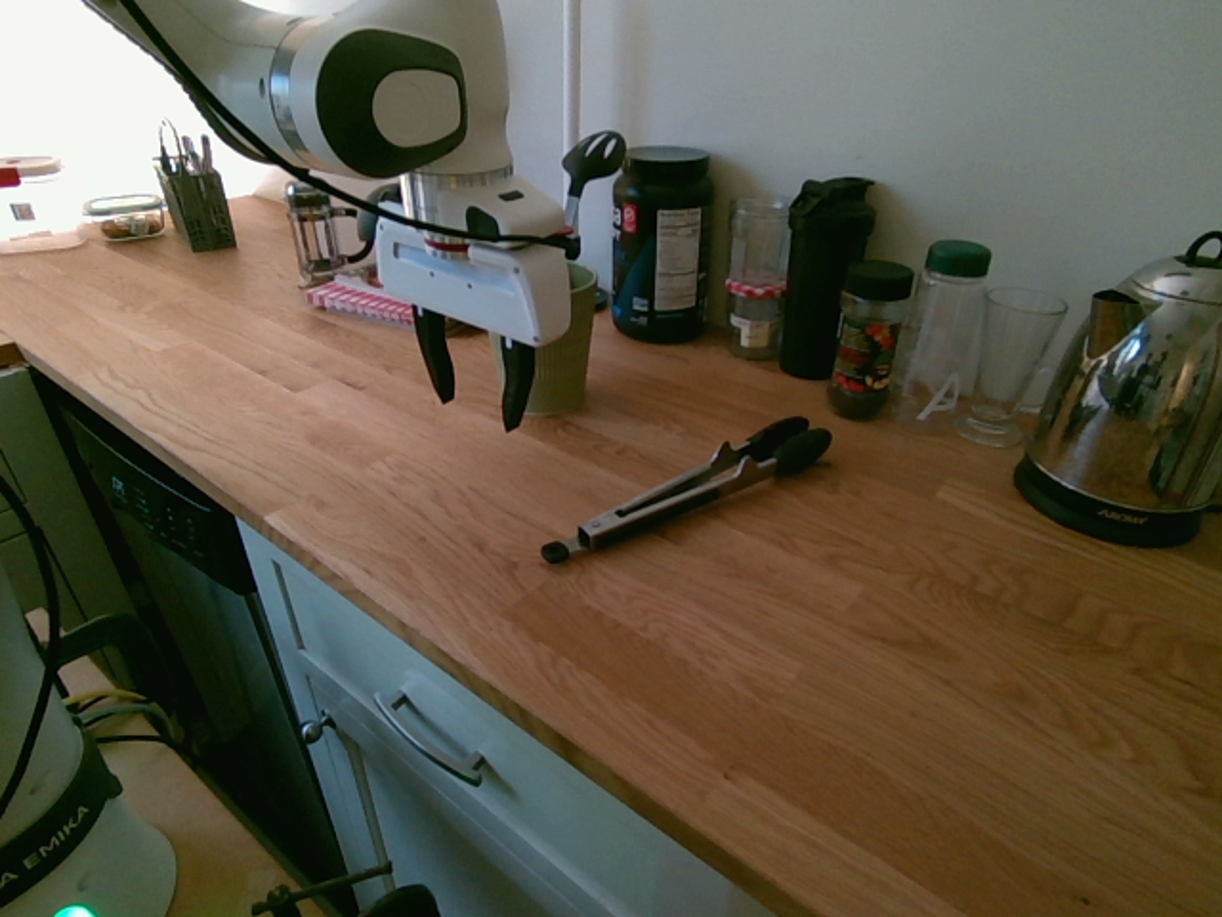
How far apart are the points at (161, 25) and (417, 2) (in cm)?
15.3
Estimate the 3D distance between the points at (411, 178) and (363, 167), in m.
0.086
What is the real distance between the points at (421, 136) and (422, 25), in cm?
7.1
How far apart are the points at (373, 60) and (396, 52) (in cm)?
1.6
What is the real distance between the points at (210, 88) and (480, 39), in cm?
18.0
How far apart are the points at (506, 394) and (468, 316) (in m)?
0.073
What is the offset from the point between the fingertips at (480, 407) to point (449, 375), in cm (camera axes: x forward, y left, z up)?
1.1, 3.1, 3.1
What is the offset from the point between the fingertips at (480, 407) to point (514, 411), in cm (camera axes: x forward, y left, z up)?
-3.6, -3.7, -0.6
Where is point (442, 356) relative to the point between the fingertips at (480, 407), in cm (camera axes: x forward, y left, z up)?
-0.5, 3.4, 4.7
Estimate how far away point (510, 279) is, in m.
0.579
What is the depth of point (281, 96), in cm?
46.2
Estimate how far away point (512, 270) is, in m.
0.568
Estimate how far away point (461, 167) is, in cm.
54.5
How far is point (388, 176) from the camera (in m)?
0.492
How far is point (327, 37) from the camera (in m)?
0.444
